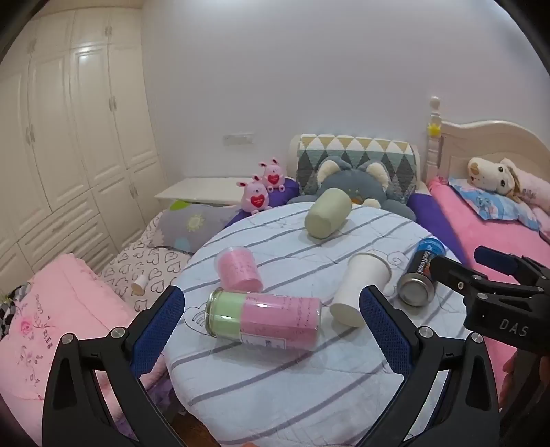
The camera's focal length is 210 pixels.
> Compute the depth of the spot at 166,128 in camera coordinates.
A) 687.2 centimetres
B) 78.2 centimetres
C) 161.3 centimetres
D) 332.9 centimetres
C
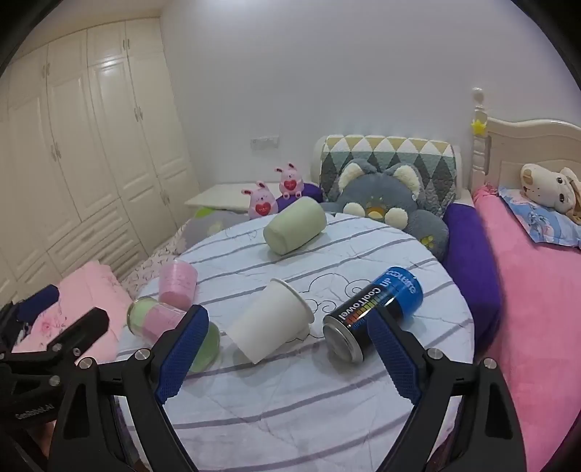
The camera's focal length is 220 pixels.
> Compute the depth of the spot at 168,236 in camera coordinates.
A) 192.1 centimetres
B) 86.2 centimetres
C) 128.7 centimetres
A
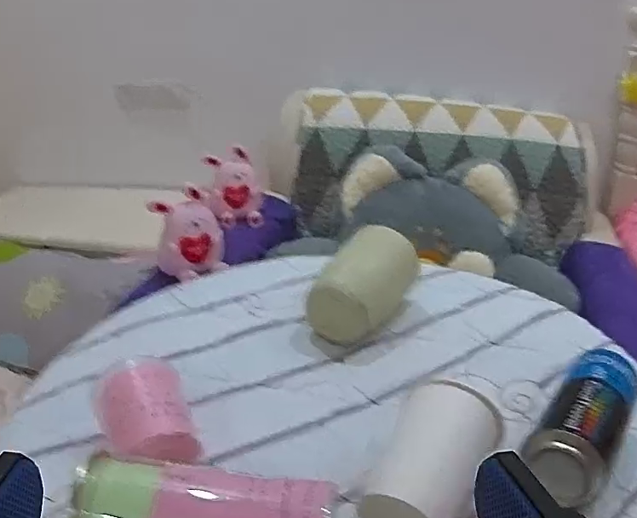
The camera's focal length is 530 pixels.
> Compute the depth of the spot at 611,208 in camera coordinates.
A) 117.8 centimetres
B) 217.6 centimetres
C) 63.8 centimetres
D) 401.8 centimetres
A
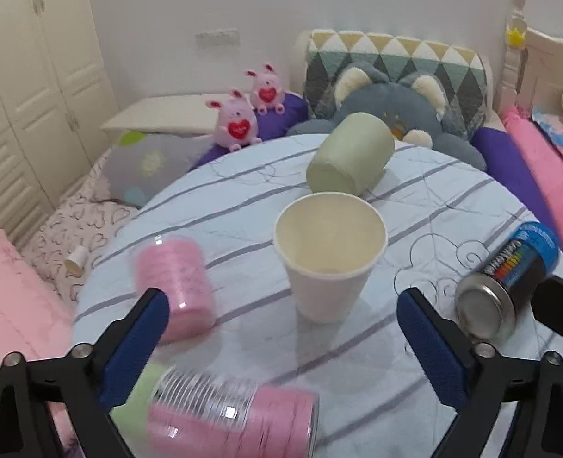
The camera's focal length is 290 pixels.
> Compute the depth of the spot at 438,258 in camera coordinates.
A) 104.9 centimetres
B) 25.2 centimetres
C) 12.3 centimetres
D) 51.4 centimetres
B
